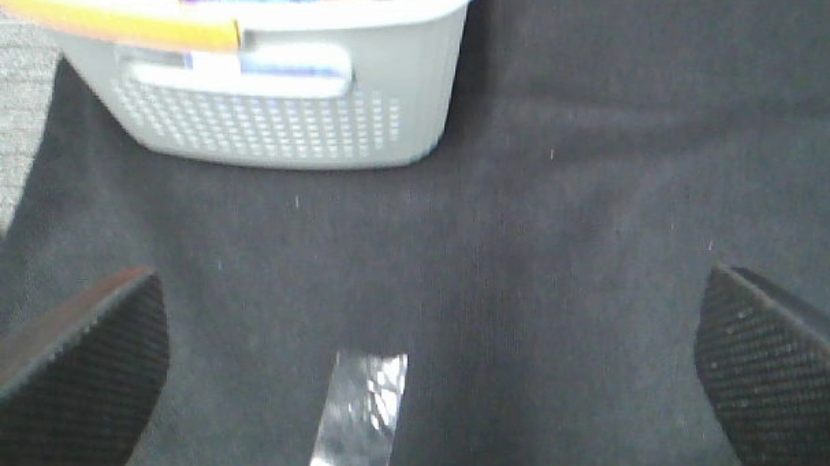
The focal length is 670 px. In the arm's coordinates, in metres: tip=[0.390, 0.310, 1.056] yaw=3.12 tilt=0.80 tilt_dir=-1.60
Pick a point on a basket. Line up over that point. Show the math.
Basket: at (357, 99)
Where the gripper would land: (416, 416)
Error right in the picture ≈ -0.038 m
Error up in the picture ≈ 0.161 m
Picture right, in the arm's axes = (cos(yaw), sin(yaw)) = (cos(3.12), sin(3.12)) = (-1.000, 0.022)
Picture up, in the arm's axes = (-sin(yaw), cos(yaw)) = (-0.022, -1.000)
Move = error right * picture right + error up * picture up = -0.038 * (-1.000, 0.022) + 0.161 * (-0.022, -1.000) = (0.034, -0.162) m
New position = tip + move = (0.390, 0.310) + (0.034, -0.162) = (0.424, 0.148) m
Length of the move = sqrt(0.034^2 + (-0.162)^2) = 0.166 m
Lined up before the move (within 0.02 m)? 0.166 >= 0.02, so no
